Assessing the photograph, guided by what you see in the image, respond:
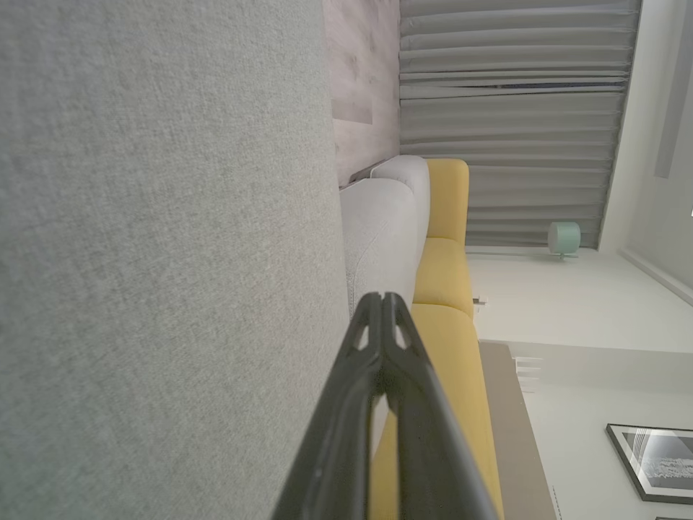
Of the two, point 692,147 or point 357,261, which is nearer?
point 357,261

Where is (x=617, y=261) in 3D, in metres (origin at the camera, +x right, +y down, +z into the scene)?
(2.528, 0.011, 3.048)

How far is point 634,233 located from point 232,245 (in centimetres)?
414.0

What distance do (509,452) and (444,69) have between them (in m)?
3.252

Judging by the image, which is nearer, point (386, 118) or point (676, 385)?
point (676, 385)

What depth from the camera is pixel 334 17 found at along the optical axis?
58.03 inches

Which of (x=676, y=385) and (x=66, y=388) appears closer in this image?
(x=66, y=388)

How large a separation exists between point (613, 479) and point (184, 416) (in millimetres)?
1890

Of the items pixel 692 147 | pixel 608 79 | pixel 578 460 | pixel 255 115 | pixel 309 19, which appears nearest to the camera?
pixel 255 115

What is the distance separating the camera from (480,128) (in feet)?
11.058

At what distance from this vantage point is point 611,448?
1476 millimetres

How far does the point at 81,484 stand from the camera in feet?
0.367

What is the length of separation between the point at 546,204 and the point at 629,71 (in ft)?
4.315

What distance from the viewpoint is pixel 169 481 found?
14.5cm

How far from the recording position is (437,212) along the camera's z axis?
9.203 ft

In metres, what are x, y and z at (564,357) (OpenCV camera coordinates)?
(1.236, 0.550, 1.865)

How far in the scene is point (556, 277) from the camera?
9.151 feet

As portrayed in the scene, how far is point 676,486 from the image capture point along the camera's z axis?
1.244 meters

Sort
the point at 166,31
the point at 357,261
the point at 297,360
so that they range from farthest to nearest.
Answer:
1. the point at 357,261
2. the point at 297,360
3. the point at 166,31

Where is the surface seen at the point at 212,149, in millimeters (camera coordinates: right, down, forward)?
(-60, -50, 167)

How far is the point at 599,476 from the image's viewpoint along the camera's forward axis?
4.421 feet

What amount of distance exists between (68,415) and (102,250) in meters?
0.051

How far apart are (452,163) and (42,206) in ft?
9.511
